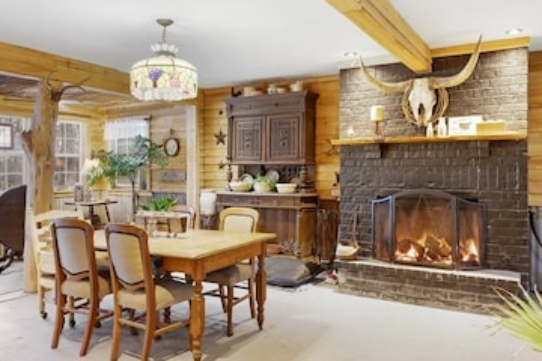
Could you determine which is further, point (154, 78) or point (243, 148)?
point (243, 148)

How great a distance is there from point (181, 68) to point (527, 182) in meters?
3.40

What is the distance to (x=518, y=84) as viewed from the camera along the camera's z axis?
4.42 m

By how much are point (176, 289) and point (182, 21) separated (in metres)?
2.15

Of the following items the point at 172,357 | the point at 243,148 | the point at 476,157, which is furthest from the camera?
the point at 243,148

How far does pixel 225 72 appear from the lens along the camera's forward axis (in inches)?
230

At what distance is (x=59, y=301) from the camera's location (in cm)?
337

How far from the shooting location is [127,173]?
7357mm

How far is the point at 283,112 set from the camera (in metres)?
6.00

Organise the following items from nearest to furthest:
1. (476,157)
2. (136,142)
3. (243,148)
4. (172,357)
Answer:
(172,357) → (476,157) → (243,148) → (136,142)

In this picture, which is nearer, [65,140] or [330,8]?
[330,8]

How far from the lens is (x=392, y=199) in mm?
4845

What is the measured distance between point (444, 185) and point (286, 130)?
2102 mm

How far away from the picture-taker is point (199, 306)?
10.1 ft

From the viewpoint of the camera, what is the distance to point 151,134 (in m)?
7.64

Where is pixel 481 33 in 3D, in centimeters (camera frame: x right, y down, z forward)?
(186, -131, 418)

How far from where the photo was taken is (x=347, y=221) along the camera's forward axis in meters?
5.21

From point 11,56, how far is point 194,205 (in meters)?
3.19

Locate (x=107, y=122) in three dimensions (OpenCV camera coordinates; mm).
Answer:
(-2843, -1015, 8179)

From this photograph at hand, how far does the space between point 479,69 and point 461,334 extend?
2.48m

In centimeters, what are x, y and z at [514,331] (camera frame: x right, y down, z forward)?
(69, 43, 136)

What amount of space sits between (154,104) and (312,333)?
5.00m

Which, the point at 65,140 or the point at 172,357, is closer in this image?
the point at 172,357
